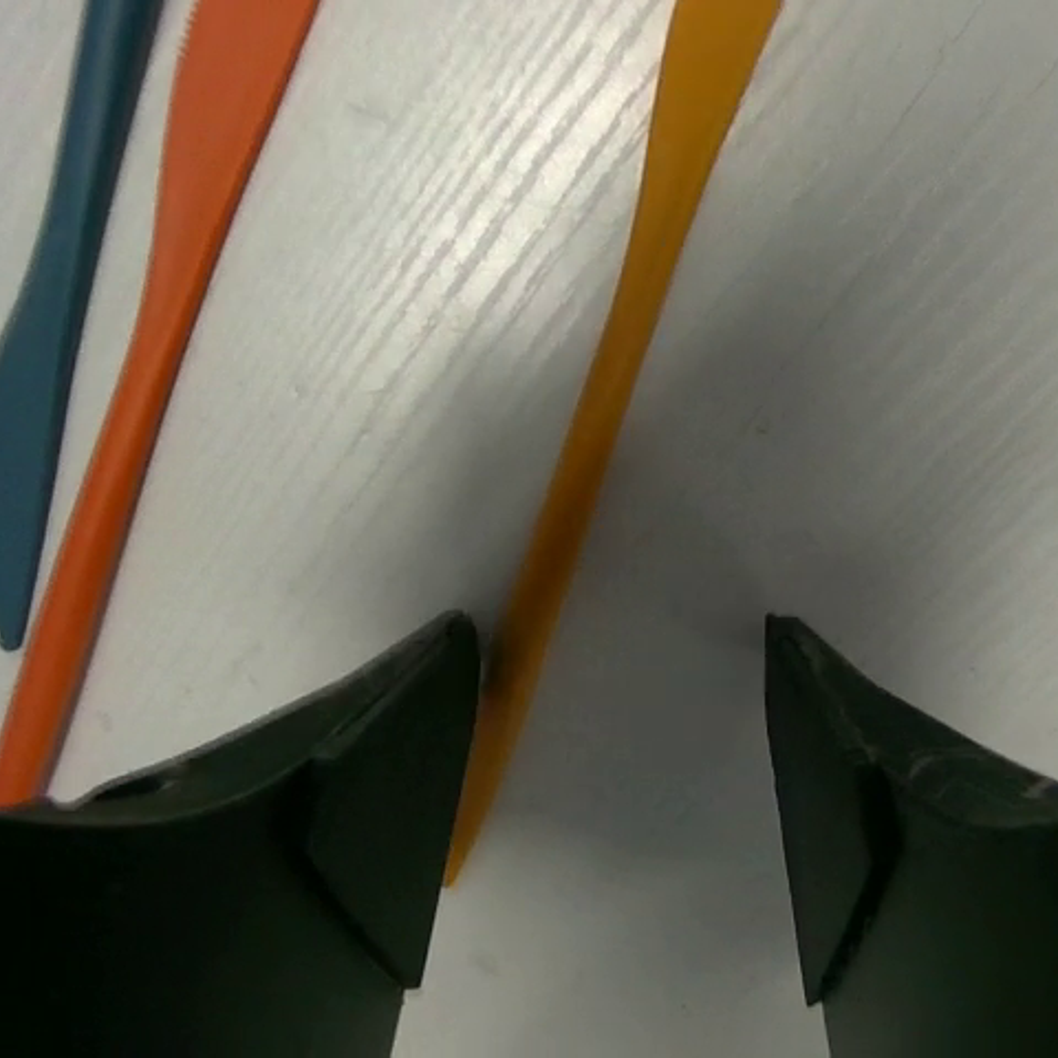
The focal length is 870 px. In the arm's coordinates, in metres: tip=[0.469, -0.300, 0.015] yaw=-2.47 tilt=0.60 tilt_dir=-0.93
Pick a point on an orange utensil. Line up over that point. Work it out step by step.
Orange utensil: pixel (241, 42)
Spot straight below the gripper: (618, 629)
Error right in the picture ≈ -0.052 m
Error up in the picture ≈ 0.092 m
Picture right, in the arm's axes = (cos(yaw), sin(yaw)) = (cos(-2.47), sin(-2.47)) = (-0.783, -0.622)
Picture up, in the arm's axes = (-sin(yaw), cos(yaw)) = (0.622, -0.783)
Move = error right × picture right + error up × picture up = -0.052 × (-0.783, -0.622) + 0.092 × (0.622, -0.783) = (0.098, -0.040) m
Goal = tip + move = (0.469, -0.300) + (0.098, -0.040) = (0.567, -0.340) m
Distance to move = √(0.098² + (-0.040)²) = 0.106 m
Lined up to begin with (within 0.02 m)? 0.106 ≥ 0.02, so no
